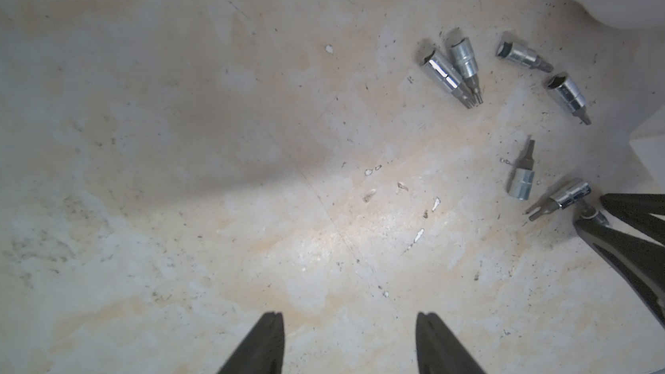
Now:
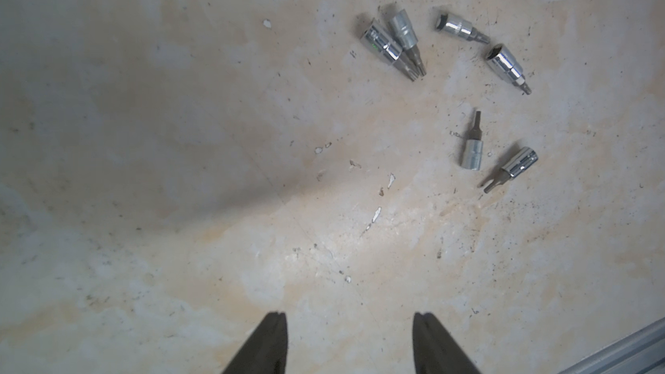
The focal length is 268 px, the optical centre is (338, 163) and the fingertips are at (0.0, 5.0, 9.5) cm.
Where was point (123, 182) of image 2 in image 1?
[188, 195]
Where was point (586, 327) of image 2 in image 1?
[619, 356]
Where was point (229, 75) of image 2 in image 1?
[290, 98]
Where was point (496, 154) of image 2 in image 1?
[545, 182]
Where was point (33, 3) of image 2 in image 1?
[119, 28]
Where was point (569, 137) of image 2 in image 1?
[625, 168]
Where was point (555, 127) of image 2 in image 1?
[612, 157]
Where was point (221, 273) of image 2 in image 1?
[270, 281]
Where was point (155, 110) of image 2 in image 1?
[220, 129]
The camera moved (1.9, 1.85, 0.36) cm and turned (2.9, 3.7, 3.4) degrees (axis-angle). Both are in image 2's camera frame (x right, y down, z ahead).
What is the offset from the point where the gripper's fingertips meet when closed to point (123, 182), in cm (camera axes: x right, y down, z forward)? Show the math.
Match in image 1: (188, 195)
Lens distortion: small
Corrected for the turn = (188, 195) rotated by (-2.9, -3.7, -3.4) degrees = (166, 220)
Disparity in x = 166 - 123 = 43 px
Pixels from centre = 166 - 338 = -172 px
Depth = (focal length * move right - pixels from centre * move ahead) / disparity = (268 * 1.9 - (-172) * 0.36) / 43 = (509.2 - (-61.92)) / 43 = 571.12 / 43 = 13.3 cm
Right of the camera = (x - centre x) * depth / focal length = (123 - 338) * 13.3 / 268 = -10.7 cm
Down from the camera = (y - centre y) * depth / focal length = (182 - 163) * 13.3 / 268 = 0.9 cm
Offset = (right, down, depth) - fingertips = (-10.7, 0.9, 13.3) - (0.0, 5.0, 9.5) = (-10.7, -4.1, 3.8) cm
Is that point where the fingertips would close? no
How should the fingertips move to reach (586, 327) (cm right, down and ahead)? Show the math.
Match in image 1: (619, 356)
Lens distortion: small, but non-square pixels can throw off triangulation
Depth: about 23.0 cm
Right of the camera: about 21.4 cm
Down from the camera: about 13.2 cm
Offset = (right, down, depth) - fingertips = (21.4, 13.2, 23.0) - (0.0, 5.0, 9.5) = (21.4, 8.2, 13.5) cm
Is that point where the fingertips would close? no
